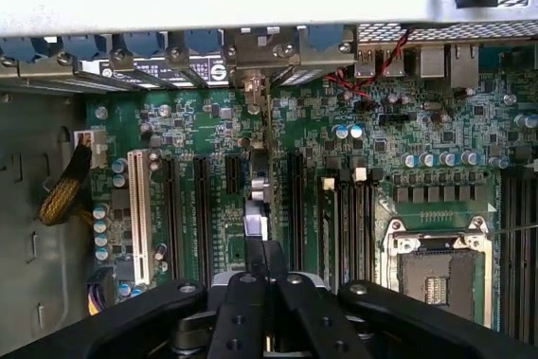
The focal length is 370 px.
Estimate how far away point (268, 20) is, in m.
0.093
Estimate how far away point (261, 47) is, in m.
0.134
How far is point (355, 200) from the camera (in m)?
0.245
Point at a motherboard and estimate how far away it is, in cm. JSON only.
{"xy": [387, 183], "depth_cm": 24.8}
